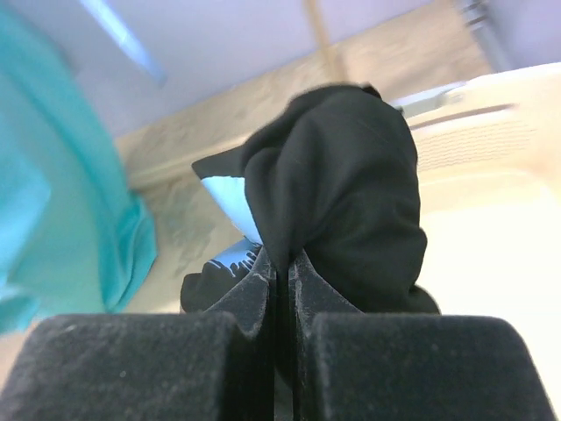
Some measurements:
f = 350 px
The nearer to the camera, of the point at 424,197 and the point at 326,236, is the point at 326,236.
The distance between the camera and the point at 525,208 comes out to 43.4 centimeters.
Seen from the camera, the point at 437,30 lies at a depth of 56.2 centimeters.
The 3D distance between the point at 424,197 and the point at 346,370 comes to 49.0 centimeters.
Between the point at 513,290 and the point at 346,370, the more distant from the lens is the point at 513,290.
